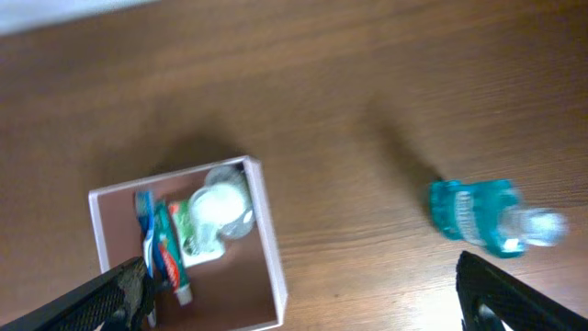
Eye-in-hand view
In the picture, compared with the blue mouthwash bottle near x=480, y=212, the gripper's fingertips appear lower.
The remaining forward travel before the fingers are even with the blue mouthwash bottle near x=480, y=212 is 17.8cm.
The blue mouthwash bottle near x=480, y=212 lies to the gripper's right.
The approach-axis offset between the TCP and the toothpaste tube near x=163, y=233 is 26.4cm.
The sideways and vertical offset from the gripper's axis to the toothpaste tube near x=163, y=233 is 17.9cm to the left and 18.7cm down.
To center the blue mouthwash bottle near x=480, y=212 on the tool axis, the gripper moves 18.8cm to the right and 9.5cm down.
